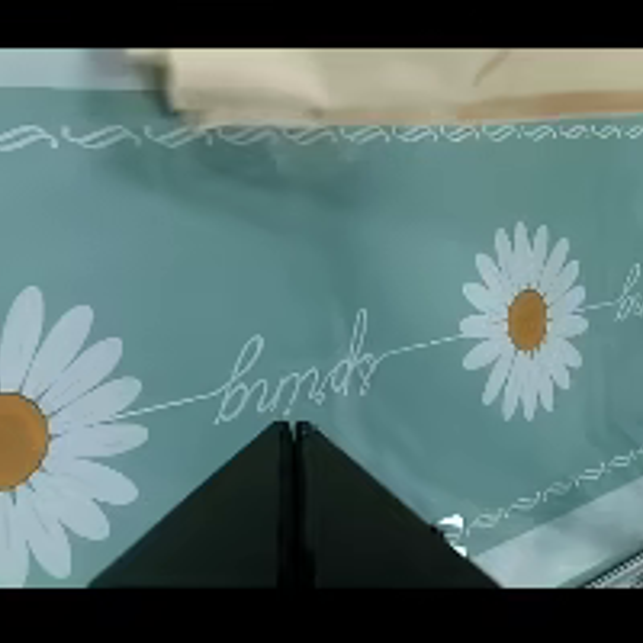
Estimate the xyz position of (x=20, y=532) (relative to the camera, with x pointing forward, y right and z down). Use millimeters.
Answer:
(294, -116, 81)

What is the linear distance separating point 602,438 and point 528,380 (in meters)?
0.096

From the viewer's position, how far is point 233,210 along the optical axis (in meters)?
0.347

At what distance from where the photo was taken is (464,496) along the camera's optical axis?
0.453 m

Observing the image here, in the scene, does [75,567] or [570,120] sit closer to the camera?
[75,567]

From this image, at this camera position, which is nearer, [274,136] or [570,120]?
[274,136]

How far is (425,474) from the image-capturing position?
43.2 cm

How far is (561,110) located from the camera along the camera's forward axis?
1.612 ft

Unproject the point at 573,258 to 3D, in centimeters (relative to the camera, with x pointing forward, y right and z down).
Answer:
(50.8, 16.5, -4.1)

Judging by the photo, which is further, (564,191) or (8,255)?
(564,191)

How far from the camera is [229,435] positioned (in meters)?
0.351

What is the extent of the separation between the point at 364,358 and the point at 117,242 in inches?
5.75

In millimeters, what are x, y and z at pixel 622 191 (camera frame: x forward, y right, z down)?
(538, 207, -90)

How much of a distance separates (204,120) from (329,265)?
0.094 metres

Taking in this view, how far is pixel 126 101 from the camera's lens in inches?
12.39

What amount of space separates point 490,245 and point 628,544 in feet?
0.880

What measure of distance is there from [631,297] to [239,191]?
331 mm

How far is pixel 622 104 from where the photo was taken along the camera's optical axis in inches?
20.91

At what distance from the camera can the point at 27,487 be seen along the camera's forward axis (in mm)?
295

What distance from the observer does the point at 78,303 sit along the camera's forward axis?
1.000 feet

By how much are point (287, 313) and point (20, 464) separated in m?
0.138
